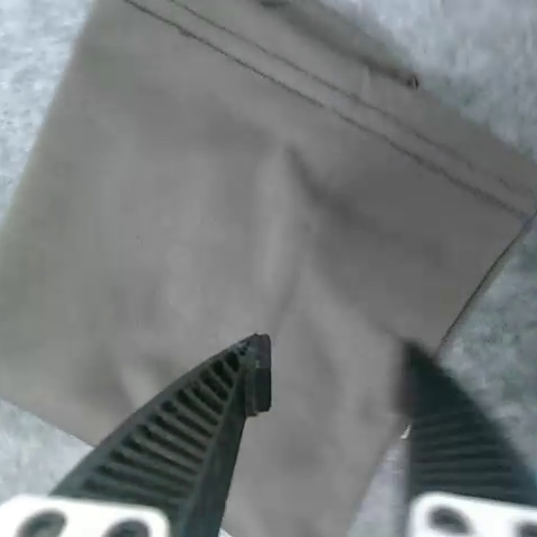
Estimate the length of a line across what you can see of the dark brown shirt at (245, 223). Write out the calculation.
True span: about 16.8 cm
Edge pixels: (138, 406), (361, 29)
Apparent span = sqrt((361 - 138)^2 + (406 - 29)^2) = 438 px
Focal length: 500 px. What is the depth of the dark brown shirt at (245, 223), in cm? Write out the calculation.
Distance = focal length * true span / apparent span = 500 * 16.8 / 438 = 19.2 cm
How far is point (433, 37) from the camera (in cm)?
18.2
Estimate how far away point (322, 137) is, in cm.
18.9
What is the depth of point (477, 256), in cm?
18.6
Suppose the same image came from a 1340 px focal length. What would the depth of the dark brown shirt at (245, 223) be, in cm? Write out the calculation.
Distance = focal length * true span / apparent span = 1340 * 16.8 / 438 = 51.4 cm
